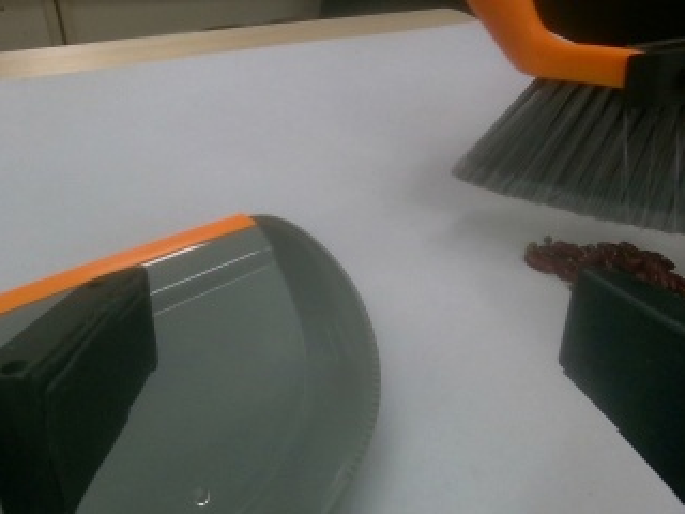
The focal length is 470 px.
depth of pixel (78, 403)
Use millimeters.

60 mm

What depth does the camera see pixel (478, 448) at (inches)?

7.1 in

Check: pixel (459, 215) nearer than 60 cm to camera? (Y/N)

Y

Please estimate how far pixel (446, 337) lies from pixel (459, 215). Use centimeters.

9.7 cm

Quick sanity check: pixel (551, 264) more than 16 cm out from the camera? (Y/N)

Y

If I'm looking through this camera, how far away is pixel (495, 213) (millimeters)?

296 mm

